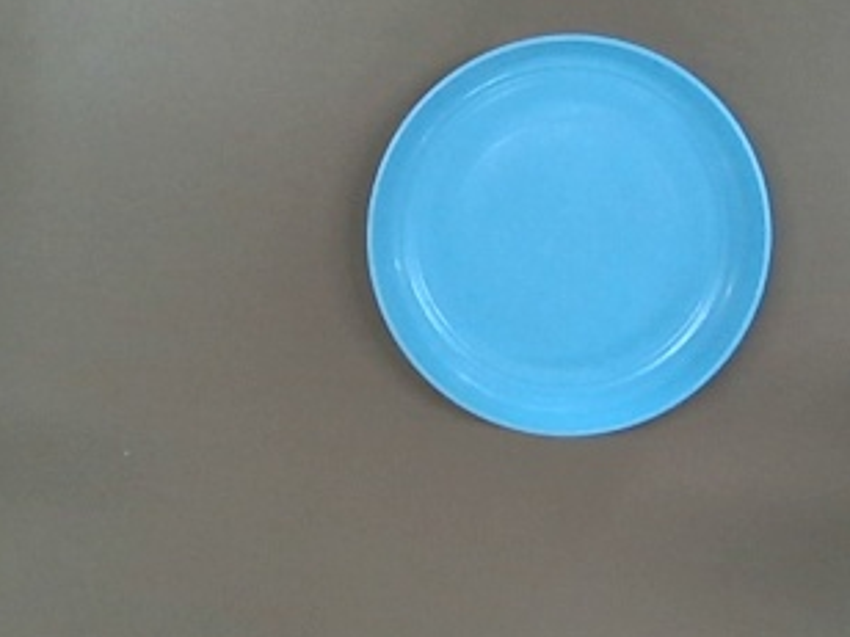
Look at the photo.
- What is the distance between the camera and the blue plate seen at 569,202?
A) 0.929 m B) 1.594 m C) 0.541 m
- C) 0.541 m
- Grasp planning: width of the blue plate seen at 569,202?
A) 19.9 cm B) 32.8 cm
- A) 19.9 cm
